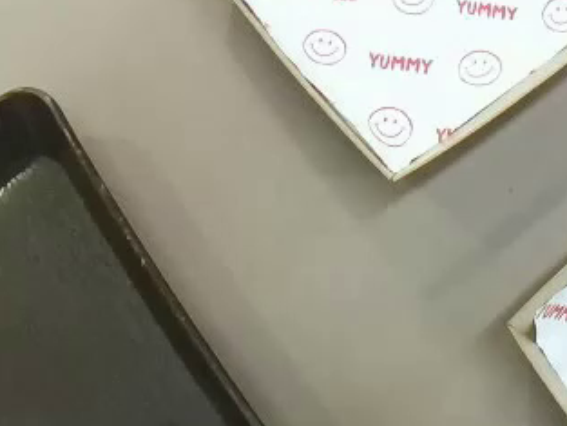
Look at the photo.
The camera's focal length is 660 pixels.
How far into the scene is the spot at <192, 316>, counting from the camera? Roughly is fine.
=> About 26 centimetres.
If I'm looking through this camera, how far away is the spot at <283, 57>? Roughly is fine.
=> It's about 26 centimetres away.
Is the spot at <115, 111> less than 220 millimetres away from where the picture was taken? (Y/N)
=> N
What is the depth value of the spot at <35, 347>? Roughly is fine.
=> Around 26 centimetres.
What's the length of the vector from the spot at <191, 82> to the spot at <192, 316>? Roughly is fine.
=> Straight line: 10 centimetres.
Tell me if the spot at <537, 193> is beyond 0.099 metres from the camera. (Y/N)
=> Y
